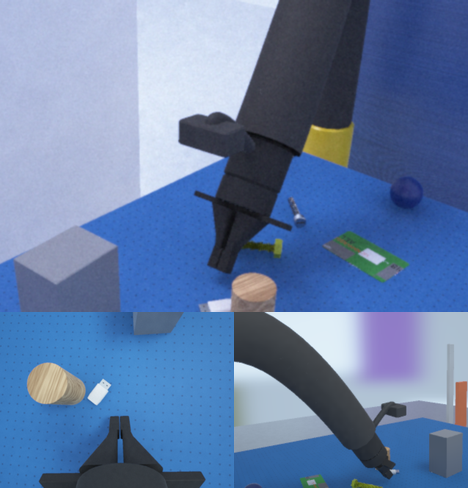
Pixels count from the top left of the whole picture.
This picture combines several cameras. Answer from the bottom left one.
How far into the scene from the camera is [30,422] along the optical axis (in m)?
0.162

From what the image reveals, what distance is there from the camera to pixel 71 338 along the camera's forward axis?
16.7cm

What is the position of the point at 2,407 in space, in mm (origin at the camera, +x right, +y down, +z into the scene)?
(-167, 11, 166)

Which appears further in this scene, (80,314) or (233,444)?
(80,314)

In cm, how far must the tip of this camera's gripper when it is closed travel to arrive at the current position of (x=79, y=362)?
10.1

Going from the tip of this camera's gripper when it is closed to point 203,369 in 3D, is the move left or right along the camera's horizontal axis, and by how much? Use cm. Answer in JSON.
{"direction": "right", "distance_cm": 11.4}

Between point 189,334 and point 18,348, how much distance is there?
0.821 feet

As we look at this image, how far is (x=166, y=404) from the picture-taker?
0.505 ft

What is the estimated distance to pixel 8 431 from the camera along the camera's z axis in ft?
0.536

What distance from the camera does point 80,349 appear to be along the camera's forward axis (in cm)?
16.5

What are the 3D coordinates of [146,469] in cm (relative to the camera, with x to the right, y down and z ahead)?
(1.7, 4.0, 6.6)

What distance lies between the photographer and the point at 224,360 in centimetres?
15.4

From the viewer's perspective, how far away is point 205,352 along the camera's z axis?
0.156 meters

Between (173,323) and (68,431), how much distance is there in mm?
195

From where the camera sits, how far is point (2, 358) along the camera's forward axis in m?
0.171

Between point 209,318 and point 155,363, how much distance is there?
98 mm

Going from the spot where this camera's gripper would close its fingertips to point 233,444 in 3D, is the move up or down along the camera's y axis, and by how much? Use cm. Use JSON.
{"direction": "down", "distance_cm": 3.1}

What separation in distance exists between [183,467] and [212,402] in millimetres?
93

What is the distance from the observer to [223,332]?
15.6cm

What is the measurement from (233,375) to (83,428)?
8.42 inches

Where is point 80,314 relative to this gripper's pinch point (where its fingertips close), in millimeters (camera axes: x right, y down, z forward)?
(-57, -152, 28)

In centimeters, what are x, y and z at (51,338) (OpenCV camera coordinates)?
(-9.8, -9.1, 16.9)

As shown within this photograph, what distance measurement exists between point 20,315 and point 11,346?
0.049 meters
